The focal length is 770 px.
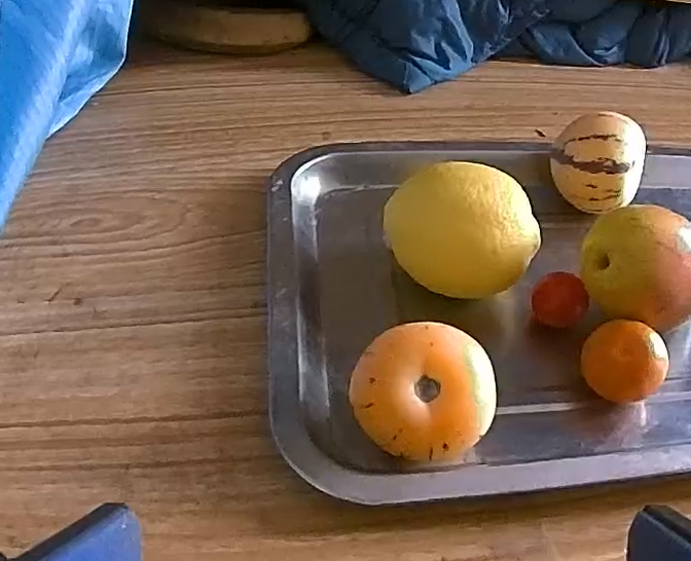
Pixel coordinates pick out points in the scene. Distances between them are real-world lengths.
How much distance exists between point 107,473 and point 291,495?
0.065 meters

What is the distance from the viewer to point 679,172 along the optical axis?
38.1 centimetres

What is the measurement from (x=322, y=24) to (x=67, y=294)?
252mm

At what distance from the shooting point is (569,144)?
0.341 meters

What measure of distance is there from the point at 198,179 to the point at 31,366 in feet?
0.442

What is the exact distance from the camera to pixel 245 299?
0.312 m

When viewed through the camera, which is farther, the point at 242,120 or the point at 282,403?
the point at 242,120

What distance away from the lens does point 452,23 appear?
45.1cm

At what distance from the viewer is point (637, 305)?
0.272m

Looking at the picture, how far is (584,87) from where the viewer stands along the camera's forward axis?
46.3 centimetres

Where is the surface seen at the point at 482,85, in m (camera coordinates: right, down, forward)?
(0.084, -0.121, 0.455)

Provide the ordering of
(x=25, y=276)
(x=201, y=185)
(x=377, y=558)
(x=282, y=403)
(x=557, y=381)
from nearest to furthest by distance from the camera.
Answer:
(x=377, y=558), (x=282, y=403), (x=557, y=381), (x=25, y=276), (x=201, y=185)

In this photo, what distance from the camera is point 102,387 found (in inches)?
10.83

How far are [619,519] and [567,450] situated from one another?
0.032m

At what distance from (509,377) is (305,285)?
0.298 ft

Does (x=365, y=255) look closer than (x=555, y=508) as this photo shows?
No

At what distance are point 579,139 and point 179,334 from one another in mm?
199

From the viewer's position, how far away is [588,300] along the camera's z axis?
0.295 meters

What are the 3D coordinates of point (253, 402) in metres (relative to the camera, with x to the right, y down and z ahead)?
(-0.034, 0.044, 0.273)

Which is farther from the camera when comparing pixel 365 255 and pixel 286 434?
pixel 365 255

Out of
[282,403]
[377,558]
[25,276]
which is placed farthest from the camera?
[25,276]

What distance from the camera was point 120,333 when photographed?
0.972 feet

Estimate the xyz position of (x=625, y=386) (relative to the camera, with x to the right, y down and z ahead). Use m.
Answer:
(0.102, 0.038, 0.263)
